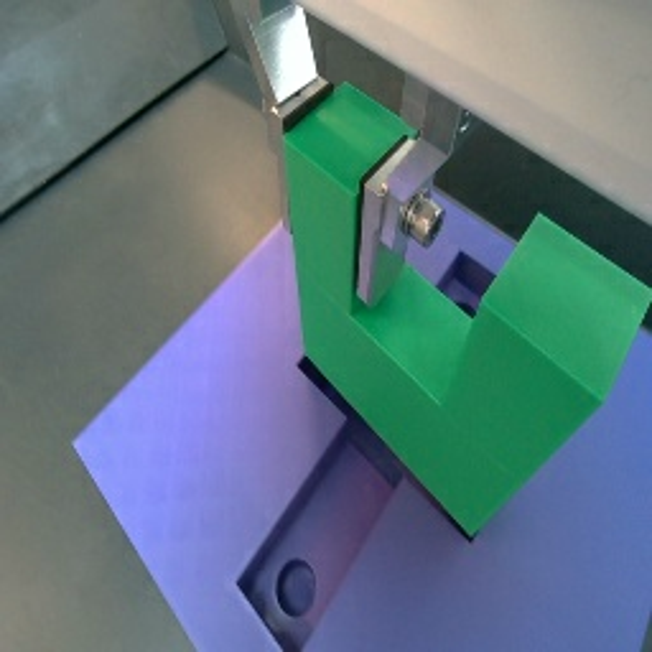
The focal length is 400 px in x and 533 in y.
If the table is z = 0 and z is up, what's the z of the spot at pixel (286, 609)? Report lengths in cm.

2.8

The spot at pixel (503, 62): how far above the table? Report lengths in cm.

19.9

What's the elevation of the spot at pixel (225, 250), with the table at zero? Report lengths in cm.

0.0

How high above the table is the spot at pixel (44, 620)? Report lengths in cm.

0.0

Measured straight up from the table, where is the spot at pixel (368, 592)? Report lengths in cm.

5.4

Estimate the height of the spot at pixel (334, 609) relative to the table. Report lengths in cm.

5.4

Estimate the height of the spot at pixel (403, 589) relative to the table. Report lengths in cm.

5.3

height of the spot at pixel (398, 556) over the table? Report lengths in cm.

5.3

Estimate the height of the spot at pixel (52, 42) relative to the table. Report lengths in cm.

5.6

